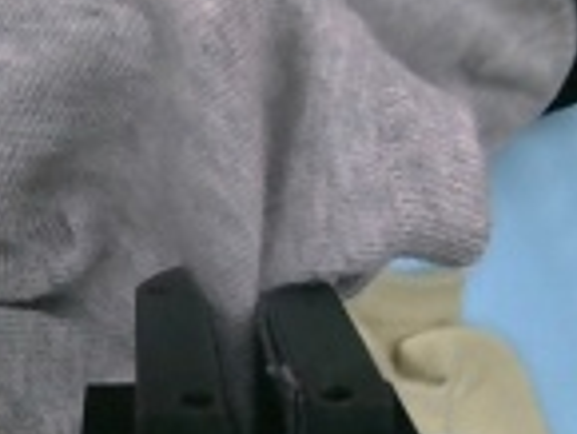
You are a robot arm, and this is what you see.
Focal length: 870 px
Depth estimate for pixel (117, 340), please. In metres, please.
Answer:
About 0.138 m.
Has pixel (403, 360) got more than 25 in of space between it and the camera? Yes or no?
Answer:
no
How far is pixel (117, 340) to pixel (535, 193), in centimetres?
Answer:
It comes to 18.6 cm.
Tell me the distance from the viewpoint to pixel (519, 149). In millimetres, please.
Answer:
Roughly 289 mm from the viewpoint.
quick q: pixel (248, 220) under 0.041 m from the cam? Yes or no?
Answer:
no
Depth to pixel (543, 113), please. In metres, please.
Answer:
Its depth is about 0.277 m.
